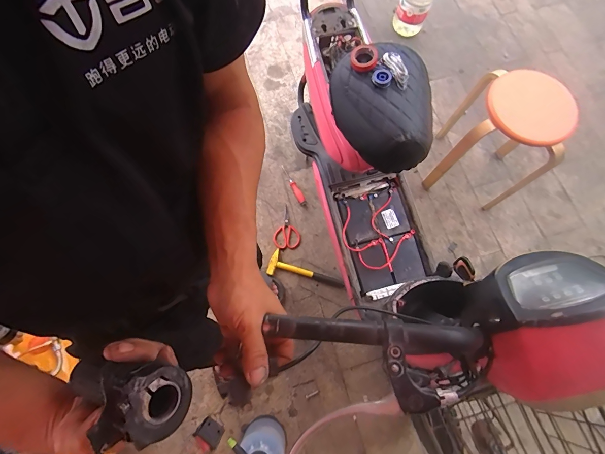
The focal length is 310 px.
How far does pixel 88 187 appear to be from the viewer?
210 millimetres

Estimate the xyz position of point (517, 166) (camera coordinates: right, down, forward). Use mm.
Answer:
(1049, -293, 1536)

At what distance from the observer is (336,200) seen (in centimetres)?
103.5

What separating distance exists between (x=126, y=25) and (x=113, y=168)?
0.090 m

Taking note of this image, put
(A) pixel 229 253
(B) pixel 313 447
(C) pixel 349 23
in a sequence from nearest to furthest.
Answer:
(A) pixel 229 253 < (C) pixel 349 23 < (B) pixel 313 447

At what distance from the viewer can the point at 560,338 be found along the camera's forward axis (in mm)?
315

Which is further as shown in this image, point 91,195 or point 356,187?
point 356,187

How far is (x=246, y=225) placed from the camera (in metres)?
0.342

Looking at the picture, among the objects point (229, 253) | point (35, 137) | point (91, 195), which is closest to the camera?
point (35, 137)

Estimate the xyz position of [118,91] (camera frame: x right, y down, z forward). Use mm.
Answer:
(-112, -83, 192)

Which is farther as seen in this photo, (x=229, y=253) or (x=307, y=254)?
(x=307, y=254)

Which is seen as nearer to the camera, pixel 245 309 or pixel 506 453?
pixel 245 309

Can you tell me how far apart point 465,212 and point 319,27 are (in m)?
0.980

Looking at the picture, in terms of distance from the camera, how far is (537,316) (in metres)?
0.328

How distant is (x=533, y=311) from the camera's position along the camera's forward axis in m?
0.332

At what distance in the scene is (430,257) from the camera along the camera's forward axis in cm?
101.0

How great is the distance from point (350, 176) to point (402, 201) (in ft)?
0.626

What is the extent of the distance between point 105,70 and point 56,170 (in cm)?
6.6

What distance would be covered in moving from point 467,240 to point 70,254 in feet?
4.707

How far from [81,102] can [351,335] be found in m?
0.269

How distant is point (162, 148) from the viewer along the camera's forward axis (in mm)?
258

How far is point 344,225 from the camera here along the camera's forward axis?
101.0cm

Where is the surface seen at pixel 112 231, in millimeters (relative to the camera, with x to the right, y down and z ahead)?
(-146, 3, 243)
